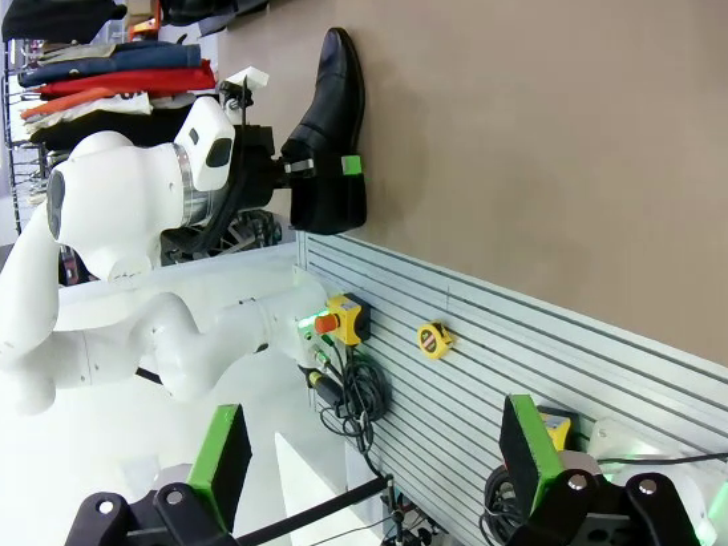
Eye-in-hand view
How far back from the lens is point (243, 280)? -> 212.8 centimetres
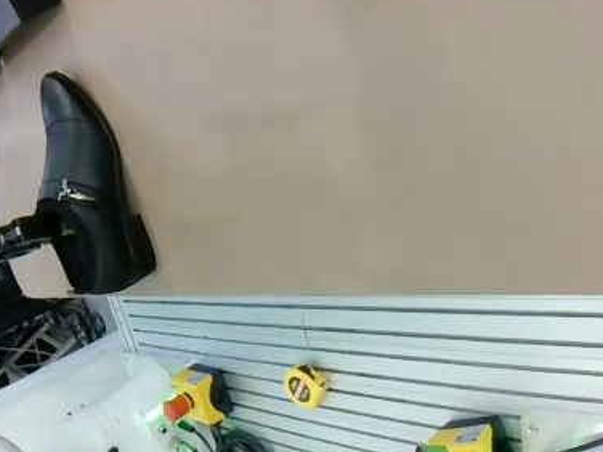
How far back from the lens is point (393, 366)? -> 66.7 centimetres
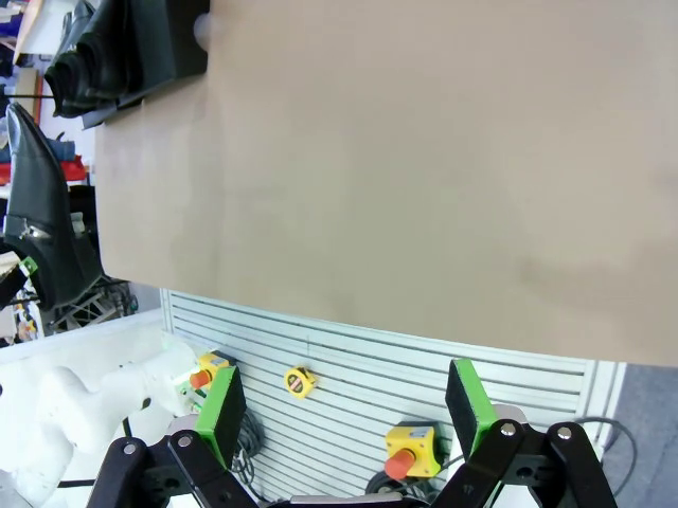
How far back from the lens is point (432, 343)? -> 56.3 centimetres
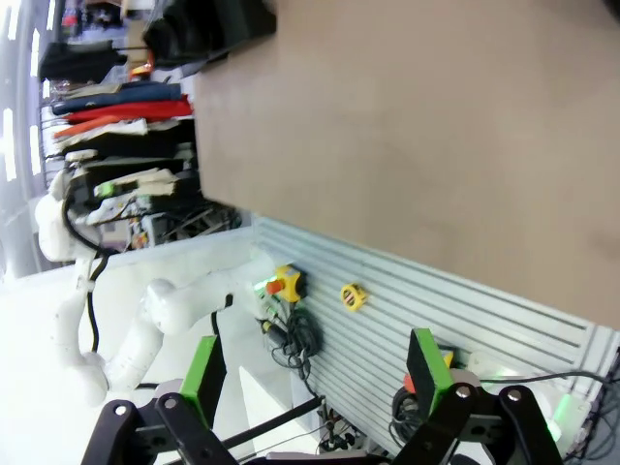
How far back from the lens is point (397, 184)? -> 45.7 centimetres
